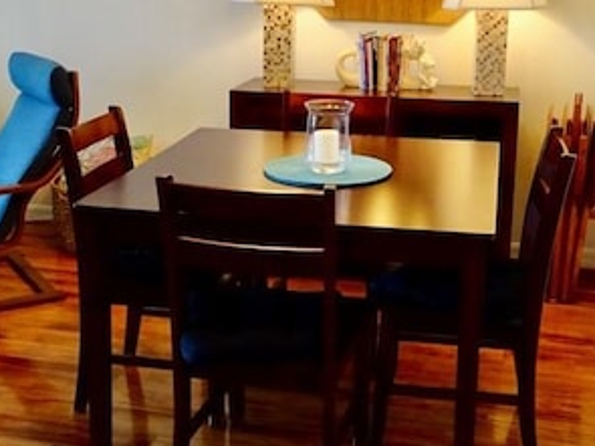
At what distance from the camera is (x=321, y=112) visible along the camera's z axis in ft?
8.14

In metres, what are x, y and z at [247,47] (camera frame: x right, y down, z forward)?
(-0.23, -0.81, 3.98)

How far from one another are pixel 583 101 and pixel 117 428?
7.77 feet

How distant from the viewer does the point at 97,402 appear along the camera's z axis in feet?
7.65

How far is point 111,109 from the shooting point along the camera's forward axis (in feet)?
9.16

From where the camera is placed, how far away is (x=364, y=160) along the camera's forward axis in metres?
2.62

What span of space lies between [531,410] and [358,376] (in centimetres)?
47

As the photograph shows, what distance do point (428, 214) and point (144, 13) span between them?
93.2 inches

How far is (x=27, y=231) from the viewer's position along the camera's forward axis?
4360 mm

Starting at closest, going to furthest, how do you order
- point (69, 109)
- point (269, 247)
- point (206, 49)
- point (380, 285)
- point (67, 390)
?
point (269, 247)
point (380, 285)
point (67, 390)
point (69, 109)
point (206, 49)

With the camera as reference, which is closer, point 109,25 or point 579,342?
point 579,342

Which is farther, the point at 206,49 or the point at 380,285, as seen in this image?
the point at 206,49

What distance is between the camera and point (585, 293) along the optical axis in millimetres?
3632

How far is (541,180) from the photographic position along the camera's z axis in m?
2.46

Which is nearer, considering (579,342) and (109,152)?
(579,342)

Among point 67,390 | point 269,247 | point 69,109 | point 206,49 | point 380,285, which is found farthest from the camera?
point 206,49

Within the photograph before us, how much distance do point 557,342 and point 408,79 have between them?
1222 millimetres

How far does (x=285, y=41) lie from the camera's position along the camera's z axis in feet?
12.2

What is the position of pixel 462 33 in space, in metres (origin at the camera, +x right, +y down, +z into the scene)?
(0.72, -0.83, 3.77)

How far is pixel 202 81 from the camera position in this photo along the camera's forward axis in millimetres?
4068

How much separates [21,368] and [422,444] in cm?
135

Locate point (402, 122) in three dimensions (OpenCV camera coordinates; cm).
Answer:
(43, -41, 353)

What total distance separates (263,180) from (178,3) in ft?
6.21
